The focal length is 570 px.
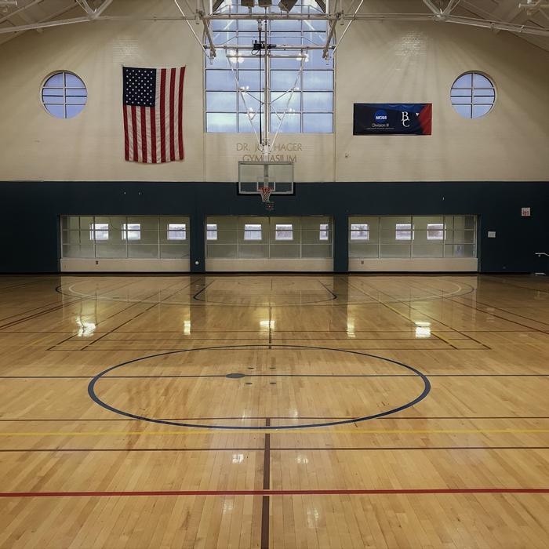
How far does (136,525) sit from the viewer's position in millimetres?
3900

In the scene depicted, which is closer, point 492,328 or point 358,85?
point 492,328

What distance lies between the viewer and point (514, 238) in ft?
92.9

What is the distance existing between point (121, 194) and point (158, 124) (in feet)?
12.9

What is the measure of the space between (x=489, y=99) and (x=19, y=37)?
23.1 m

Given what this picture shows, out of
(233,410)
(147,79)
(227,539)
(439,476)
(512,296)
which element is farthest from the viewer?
(147,79)

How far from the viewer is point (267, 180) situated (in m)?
26.7

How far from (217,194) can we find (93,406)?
2211 centimetres

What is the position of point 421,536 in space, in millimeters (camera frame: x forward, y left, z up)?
(3744, -970, -1725)

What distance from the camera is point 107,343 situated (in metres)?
10.8

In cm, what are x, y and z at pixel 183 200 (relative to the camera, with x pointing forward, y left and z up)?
(2811, 452, 367)

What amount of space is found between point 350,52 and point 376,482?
26423 mm

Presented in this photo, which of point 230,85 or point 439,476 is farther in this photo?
point 230,85

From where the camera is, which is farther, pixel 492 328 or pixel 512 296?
pixel 512 296

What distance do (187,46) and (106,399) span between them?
79.1 ft

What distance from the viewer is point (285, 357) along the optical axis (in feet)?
31.4

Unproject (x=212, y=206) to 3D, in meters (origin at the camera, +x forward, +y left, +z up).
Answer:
(28.22, 3.06, 3.37)

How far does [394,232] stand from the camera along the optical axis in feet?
95.9

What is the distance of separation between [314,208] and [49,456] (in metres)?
24.0

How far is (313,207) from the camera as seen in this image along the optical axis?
28344mm

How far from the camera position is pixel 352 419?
6273 mm

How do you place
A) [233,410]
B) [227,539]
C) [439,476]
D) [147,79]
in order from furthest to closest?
[147,79]
[233,410]
[439,476]
[227,539]

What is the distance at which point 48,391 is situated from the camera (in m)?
7.38
